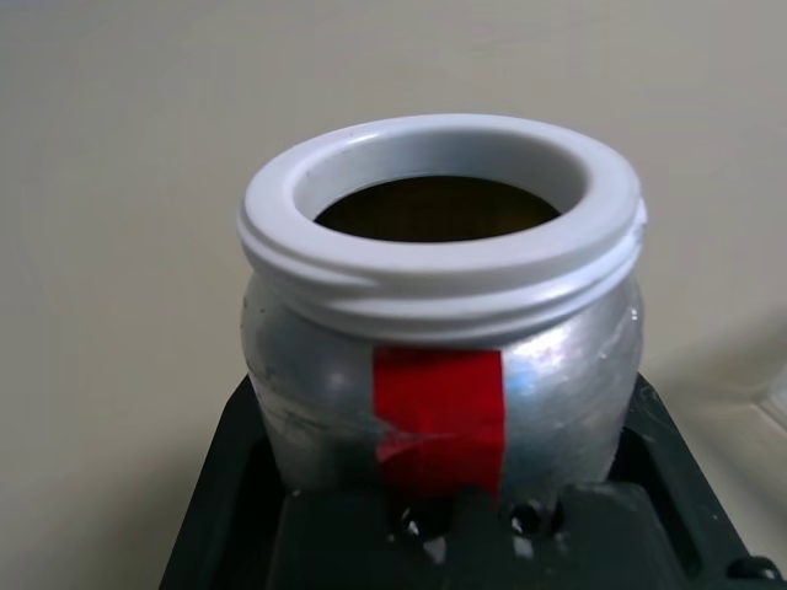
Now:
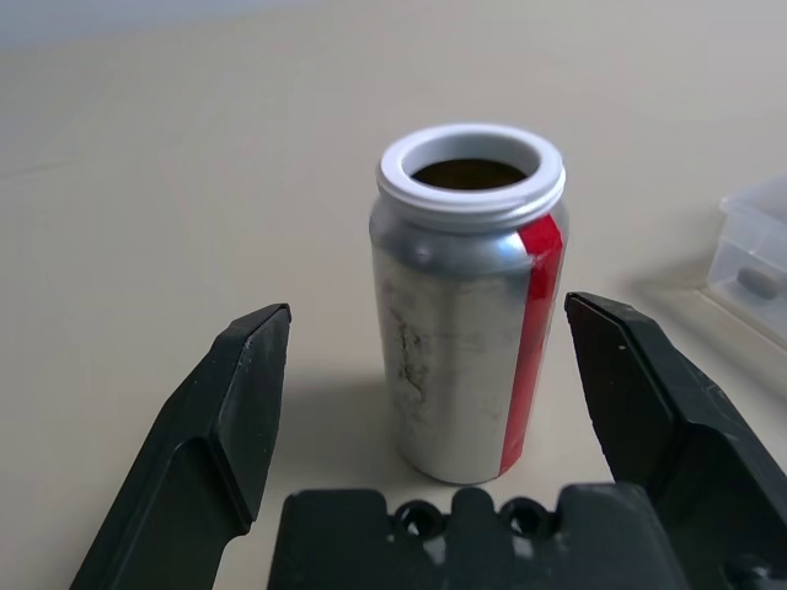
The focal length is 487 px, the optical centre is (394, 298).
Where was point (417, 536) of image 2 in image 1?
on the gripper
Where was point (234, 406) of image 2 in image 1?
on the gripper
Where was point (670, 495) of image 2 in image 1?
on the gripper
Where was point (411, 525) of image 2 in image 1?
on the gripper
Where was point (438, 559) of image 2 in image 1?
on the gripper
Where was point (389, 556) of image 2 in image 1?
on the gripper
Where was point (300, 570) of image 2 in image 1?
on the gripper
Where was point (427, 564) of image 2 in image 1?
on the gripper
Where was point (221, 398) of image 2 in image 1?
on the gripper
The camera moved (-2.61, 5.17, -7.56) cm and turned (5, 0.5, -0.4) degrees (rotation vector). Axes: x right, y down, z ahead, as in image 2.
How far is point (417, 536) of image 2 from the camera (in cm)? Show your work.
Match in image 1: it moves with the camera, so can't triangulate
Depth by eye: about 6.1 cm
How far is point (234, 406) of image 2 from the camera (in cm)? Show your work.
Match in image 1: it moves with the camera, so can't triangulate
Depth by eye: about 8.8 cm
